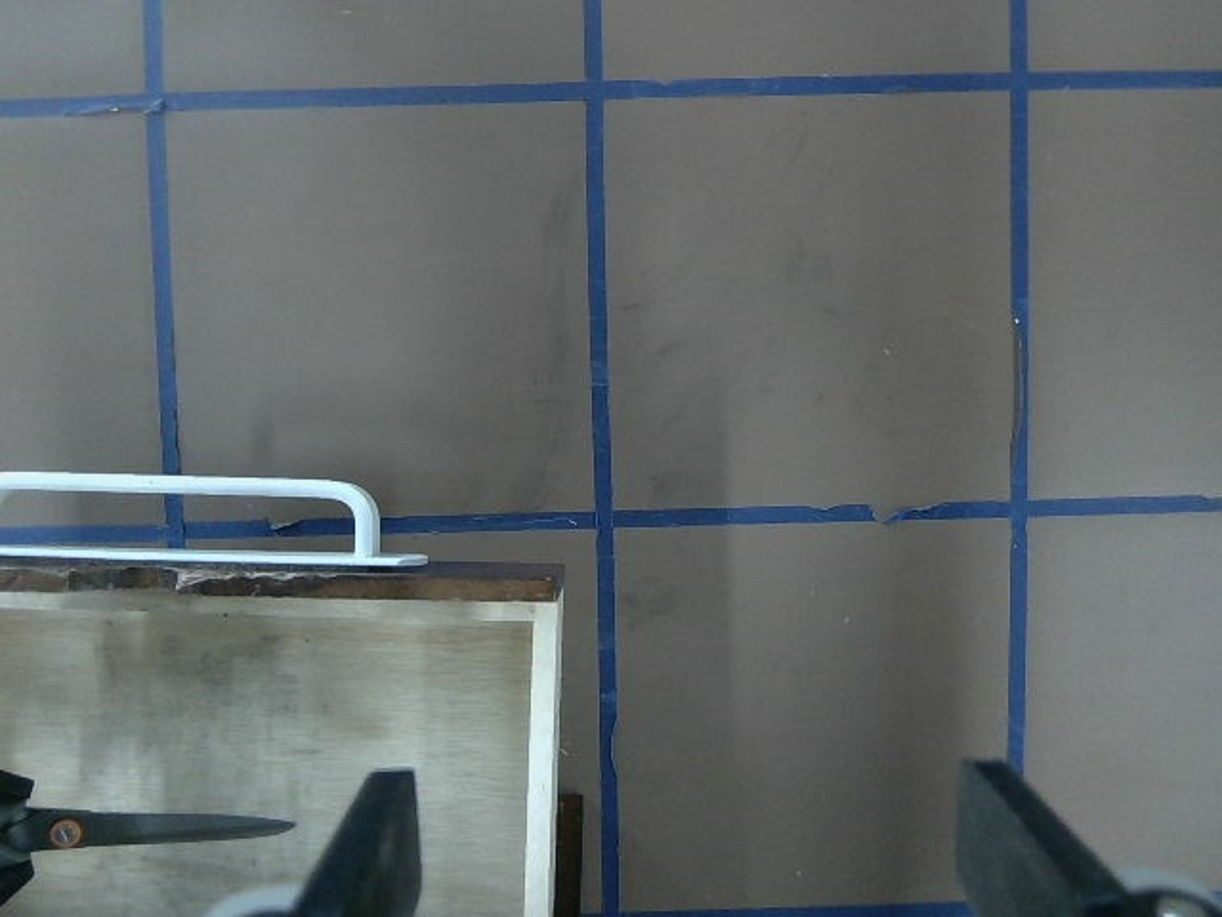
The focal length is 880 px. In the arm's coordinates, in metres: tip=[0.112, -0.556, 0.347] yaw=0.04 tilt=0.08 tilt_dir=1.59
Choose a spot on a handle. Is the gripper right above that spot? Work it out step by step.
Handle: pixel (62, 482)
Where the gripper would land: (638, 552)
Error right in the image ≈ -0.232 m
Error up in the image ≈ 0.051 m
Image right, in the arm's axes = (cos(yaw), sin(yaw)) = (cos(0.04), sin(0.04)) = (0.999, 0.040)
Image up, in the arm's axes = (-sin(yaw), cos(yaw)) = (-0.040, 0.999)
Move = error right × image right + error up × image up = -0.232 × (0.999, 0.040) + 0.051 × (-0.040, 0.999) = (-0.234, 0.042) m
Goal = tip + move = (0.112, -0.556) + (-0.234, 0.042) = (-0.122, -0.514) m
Distance to move = √((-0.234)² + 0.042²) = 0.238 m
Lined up (within 0.02 m)? 0.238 ≥ 0.02, so no
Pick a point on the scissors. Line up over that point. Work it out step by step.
Scissors: pixel (27, 830)
Where the gripper would land: (638, 552)
Error right in the image ≈ -0.226 m
Error up in the image ≈ -0.073 m
Image right, in the arm's axes = (cos(yaw), sin(yaw)) = (cos(0.04), sin(0.04)) = (0.999, 0.040)
Image up, in the arm's axes = (-sin(yaw), cos(yaw)) = (-0.040, 0.999)
Move = error right × image right + error up × image up = -0.226 × (0.999, 0.040) + (-0.073) × (-0.040, 0.999) = (-0.223, -0.082) m
Goal = tip + move = (0.112, -0.556) + (-0.223, -0.082) = (-0.111, -0.638) m
Distance to move = √((-0.223)² + (-0.082)²) = 0.238 m
Already lined up (within 0.02 m)? 0.238 ≥ 0.02, so no
